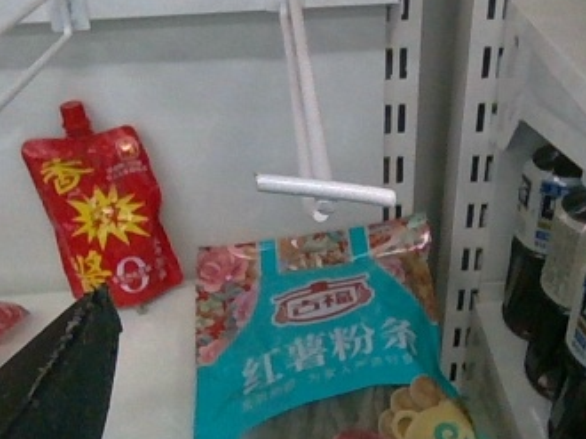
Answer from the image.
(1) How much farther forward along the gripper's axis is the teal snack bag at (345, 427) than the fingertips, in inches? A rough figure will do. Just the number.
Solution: 9
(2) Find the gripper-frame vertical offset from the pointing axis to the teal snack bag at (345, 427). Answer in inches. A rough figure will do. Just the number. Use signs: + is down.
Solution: 11
